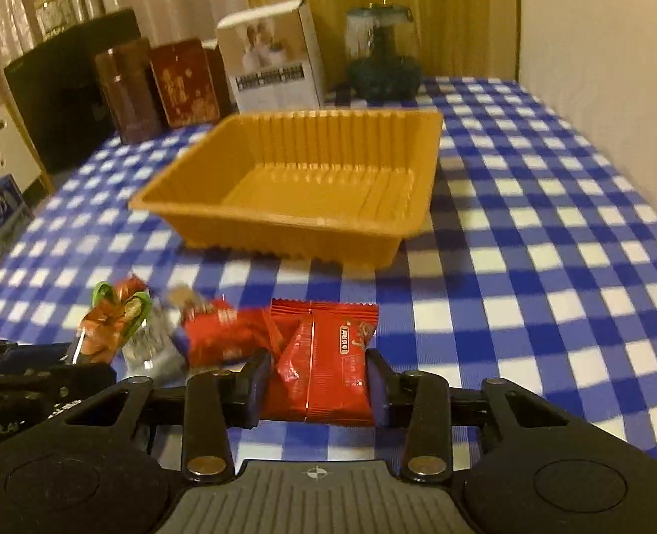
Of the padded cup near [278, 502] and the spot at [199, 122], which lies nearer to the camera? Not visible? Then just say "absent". absent
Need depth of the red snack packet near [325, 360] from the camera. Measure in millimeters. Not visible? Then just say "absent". I'd estimate 132 mm.
